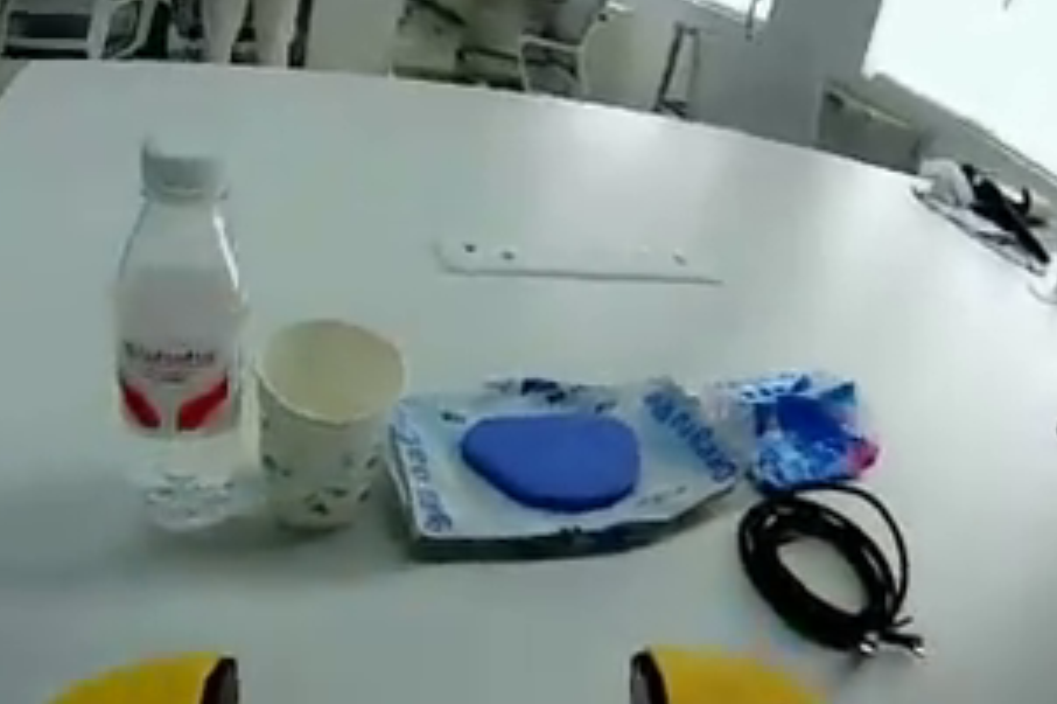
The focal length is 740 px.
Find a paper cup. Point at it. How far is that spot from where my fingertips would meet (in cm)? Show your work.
Where the fingertips would meet: at (421, 622), depth ≈ 12.4 cm
Paper cup: at (330, 376), depth ≈ 34.9 cm
Forward = object depth - fingertip depth = 34.9 - 12.4 = 22.5 cm
Right of the fingertips ≈ -4.7 cm
Down from the fingertips ≈ -3.2 cm
Total distance = sqrt(forward^2 + right^2 + down^2) = sqrt(22.5^2 + (-4.7)^2 + (-3.2)^2) = 23.2 cm
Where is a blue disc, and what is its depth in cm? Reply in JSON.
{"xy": [558, 464], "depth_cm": 39.7}
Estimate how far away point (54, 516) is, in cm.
30.9
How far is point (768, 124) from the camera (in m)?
1.776
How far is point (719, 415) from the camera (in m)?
0.435
